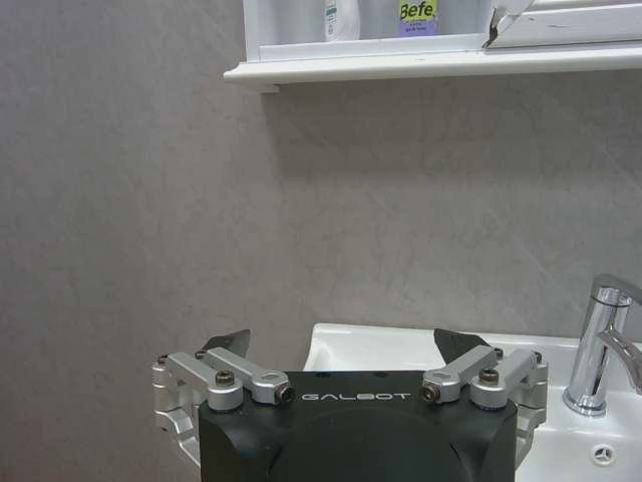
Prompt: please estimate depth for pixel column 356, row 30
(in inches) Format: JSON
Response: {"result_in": 18.2}

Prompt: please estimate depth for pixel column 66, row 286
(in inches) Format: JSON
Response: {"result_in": 28.7}

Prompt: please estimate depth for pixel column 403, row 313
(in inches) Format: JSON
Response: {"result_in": 24.6}

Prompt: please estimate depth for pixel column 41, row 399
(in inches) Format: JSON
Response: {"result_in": 32.0}

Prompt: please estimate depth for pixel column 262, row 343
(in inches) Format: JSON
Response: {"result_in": 27.1}

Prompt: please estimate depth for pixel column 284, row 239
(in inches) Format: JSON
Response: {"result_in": 24.7}

